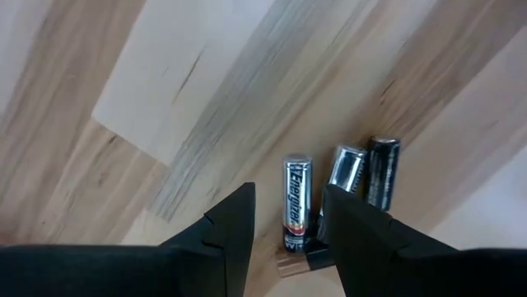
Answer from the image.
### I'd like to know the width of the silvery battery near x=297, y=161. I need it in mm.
13 mm

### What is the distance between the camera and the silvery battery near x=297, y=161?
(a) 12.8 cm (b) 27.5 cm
a

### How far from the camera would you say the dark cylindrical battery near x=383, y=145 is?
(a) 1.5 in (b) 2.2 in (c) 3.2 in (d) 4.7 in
d

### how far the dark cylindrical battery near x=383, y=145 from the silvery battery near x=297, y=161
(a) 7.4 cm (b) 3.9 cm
b

